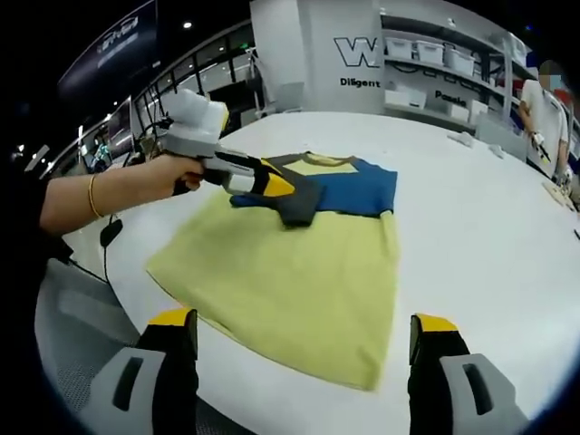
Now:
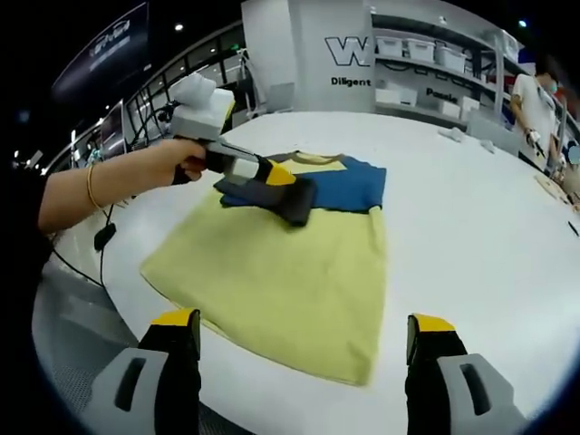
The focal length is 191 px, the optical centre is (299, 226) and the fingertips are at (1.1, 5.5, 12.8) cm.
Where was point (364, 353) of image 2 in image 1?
[373, 359]
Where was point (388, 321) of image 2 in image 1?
[397, 326]
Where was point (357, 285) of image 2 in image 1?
[366, 290]
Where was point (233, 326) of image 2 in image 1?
[239, 327]
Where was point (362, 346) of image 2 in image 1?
[371, 351]
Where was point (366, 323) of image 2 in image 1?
[375, 327]
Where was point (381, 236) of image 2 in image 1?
[393, 240]
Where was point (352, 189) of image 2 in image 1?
[362, 193]
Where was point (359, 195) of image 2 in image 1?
[370, 198]
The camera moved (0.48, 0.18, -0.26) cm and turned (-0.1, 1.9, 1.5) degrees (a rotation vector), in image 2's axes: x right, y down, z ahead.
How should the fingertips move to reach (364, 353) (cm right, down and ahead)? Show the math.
Same point in image 1: (373, 359)
Lens distortion: too large to triangulate
Depth: about 13.9 cm
Right of the camera: about 6.0 cm
Down from the camera: about 11.6 cm
Offset = (right, down, depth) - fingertips = (6.0, 11.6, 13.9) - (1.1, 5.5, 12.8) = (4.9, 6.1, 1.1) cm
Between the fingers? no
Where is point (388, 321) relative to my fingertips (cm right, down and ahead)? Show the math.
Same point in image 1: (397, 326)
Lens distortion: too large to triangulate
Depth: about 16.1 cm
Right of the camera: about 8.9 cm
Down from the camera: about 9.5 cm
Offset = (right, down, depth) - fingertips = (8.9, 9.5, 16.1) - (1.1, 5.5, 12.8) = (7.8, 4.0, 3.3) cm
Between the fingers? no
